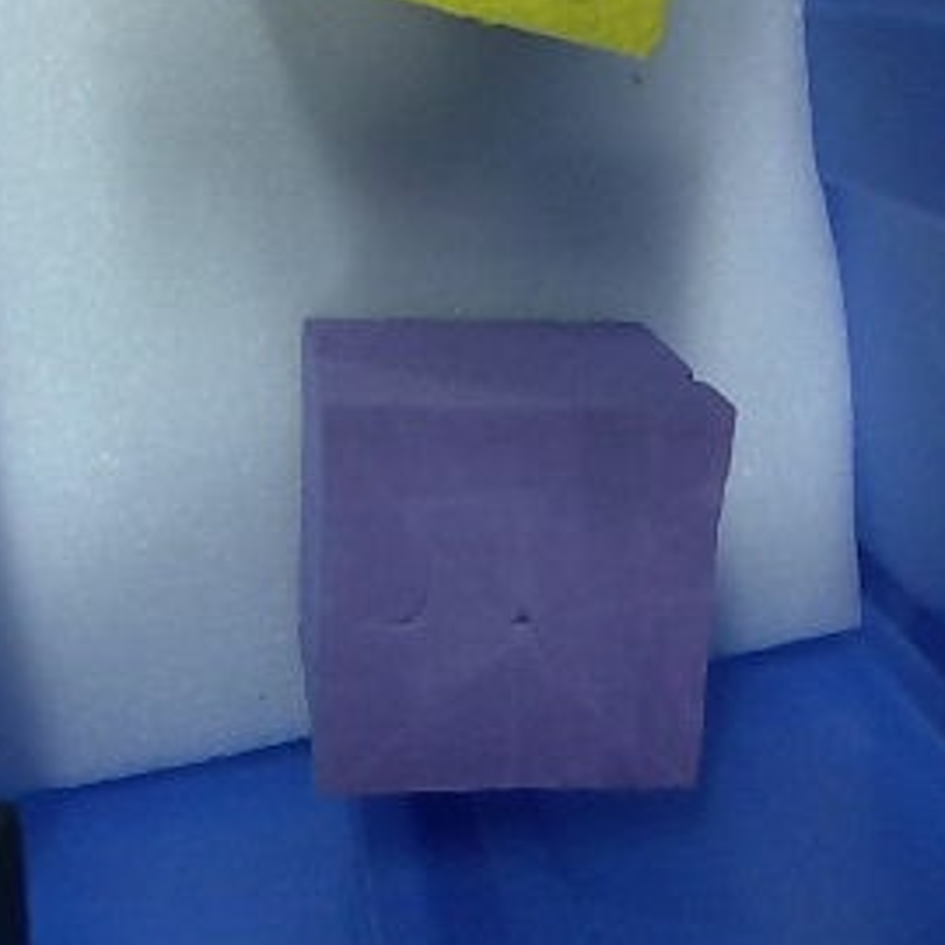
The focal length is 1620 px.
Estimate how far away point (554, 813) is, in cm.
27.5
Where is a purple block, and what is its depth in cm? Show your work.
Pixel: (512, 547)
Edges: (302, 556), (715, 556)
Apparent span = 715 − 302 = 413 px
Physical span ≈ 6.0 cm
Distance from the camera = focal length × physical span ÷ apparent span = 1620 × 6.0 ÷ 413 = 23.5 cm
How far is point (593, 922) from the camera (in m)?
0.248
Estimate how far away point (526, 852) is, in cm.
26.7
